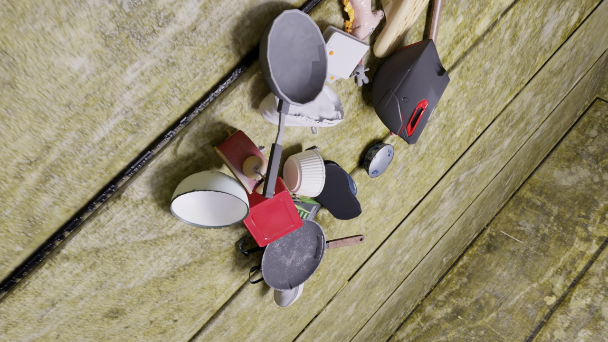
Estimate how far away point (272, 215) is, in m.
0.964
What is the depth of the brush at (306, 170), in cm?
112.8
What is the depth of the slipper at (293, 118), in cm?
95.2
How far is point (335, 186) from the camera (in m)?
1.164
